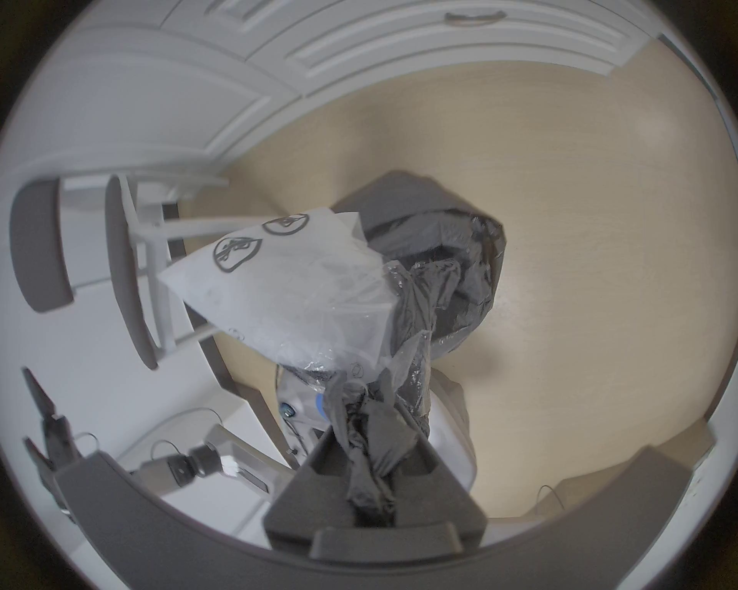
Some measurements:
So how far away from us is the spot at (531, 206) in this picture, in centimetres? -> 33.0cm
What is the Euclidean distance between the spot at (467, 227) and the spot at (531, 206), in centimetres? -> 30.7cm
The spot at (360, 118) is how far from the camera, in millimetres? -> 390mm
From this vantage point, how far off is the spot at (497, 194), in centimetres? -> 35.2cm
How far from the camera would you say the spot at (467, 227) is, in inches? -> 7.5in
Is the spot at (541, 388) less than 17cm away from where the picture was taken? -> no
